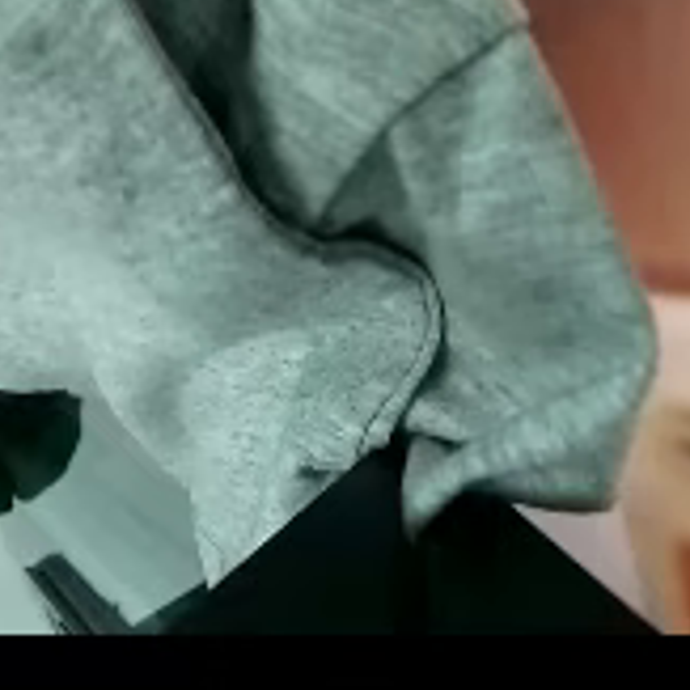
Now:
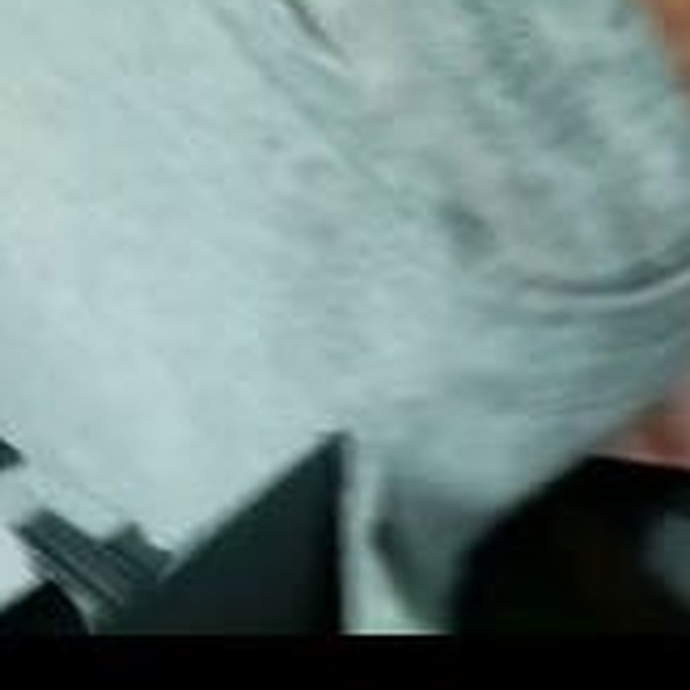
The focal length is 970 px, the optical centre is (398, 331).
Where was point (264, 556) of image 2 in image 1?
on the gripper
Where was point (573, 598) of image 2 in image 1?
on the gripper
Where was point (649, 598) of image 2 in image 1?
on the gripper
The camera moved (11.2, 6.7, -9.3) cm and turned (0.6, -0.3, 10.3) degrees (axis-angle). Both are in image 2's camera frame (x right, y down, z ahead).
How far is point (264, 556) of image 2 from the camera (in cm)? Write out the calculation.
In image 1: it moves with the camera, so can't triangulate
Estimated depth ~ 11.6 cm
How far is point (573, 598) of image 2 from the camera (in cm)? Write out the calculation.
In image 1: it moves with the camera, so can't triangulate
Estimated depth ~ 10.7 cm
